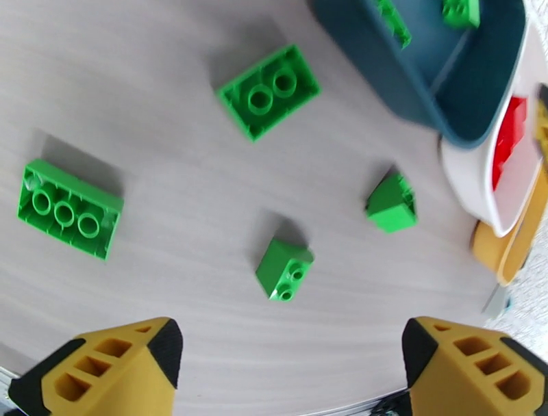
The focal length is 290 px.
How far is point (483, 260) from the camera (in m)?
0.31
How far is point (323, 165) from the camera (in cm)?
19.3
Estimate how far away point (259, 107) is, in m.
0.14
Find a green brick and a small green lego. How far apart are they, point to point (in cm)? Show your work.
Green brick: pixel (71, 210), depth: about 11.6 cm
Small green lego: pixel (390, 204), depth: about 20.1 cm
Difference across the image: about 18.7 cm
Depth difference = 20.1 - 11.6 = 8.5 cm
Distance = sqrt(difference across the image^2 + depth difference^2) = sqrt(18.7^2 + 8.5^2) = 20.5 cm
